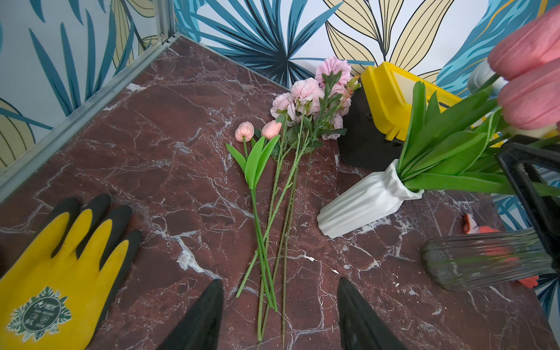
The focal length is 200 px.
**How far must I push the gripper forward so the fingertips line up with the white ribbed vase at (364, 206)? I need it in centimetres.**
17.4

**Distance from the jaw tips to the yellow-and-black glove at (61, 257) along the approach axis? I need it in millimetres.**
95

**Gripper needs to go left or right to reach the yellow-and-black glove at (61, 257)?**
left

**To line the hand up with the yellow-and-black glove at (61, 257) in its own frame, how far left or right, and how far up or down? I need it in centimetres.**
left by 24.6; down by 9.0

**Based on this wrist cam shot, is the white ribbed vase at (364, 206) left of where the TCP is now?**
No

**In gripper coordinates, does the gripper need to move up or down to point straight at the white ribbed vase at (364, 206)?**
down

